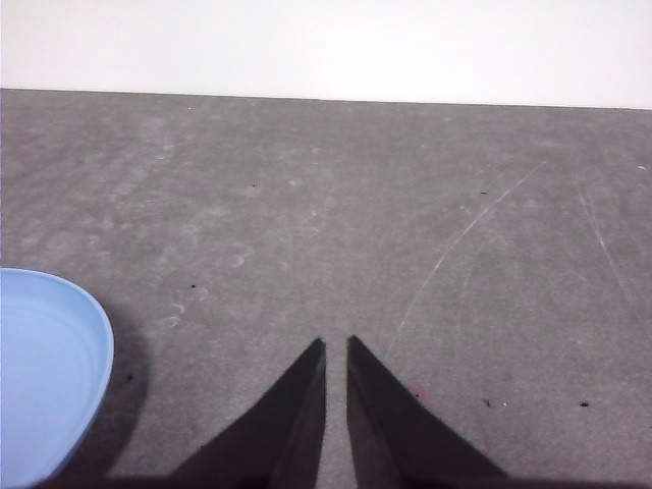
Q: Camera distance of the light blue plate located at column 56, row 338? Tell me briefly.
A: Looks like 270 millimeters.
